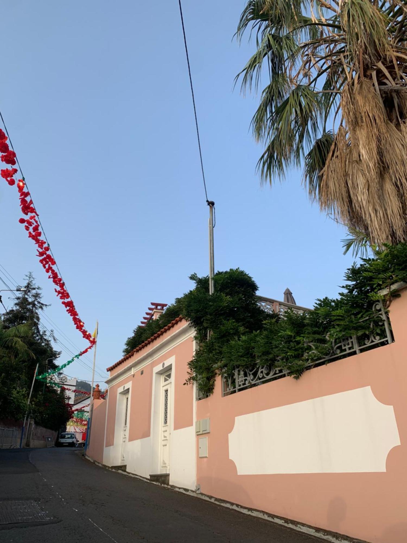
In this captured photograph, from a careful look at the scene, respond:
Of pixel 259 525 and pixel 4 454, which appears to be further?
pixel 4 454

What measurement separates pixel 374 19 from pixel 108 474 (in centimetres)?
1169

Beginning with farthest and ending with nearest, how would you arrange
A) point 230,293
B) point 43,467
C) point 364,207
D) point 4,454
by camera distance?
point 4,454, point 43,467, point 230,293, point 364,207

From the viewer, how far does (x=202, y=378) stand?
8.22 m

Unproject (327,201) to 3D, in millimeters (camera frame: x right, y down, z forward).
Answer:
(1910, -1069, 6477)

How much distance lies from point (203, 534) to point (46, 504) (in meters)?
2.69

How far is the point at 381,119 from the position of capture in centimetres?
597

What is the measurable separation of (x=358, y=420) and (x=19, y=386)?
2863 cm

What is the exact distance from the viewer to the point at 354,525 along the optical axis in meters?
4.53

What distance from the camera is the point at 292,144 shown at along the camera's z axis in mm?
7445

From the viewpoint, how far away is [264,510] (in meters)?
5.99

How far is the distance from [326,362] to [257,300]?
398 centimetres

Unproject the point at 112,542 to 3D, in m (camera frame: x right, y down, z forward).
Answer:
(-0.96, 2.85, 4.43)

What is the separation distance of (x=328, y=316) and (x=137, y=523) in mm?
3577

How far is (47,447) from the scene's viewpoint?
38844 millimetres

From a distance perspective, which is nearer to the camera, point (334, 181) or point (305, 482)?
point (305, 482)

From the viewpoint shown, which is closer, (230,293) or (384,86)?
(384,86)

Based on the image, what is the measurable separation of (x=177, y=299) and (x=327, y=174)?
8.17 meters

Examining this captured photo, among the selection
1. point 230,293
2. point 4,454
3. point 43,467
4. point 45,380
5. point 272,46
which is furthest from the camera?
point 45,380

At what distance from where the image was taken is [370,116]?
6000 mm

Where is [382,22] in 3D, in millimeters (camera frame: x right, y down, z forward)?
(2551, -3545, 6012)

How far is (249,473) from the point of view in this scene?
256 inches

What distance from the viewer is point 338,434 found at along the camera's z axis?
4988 millimetres
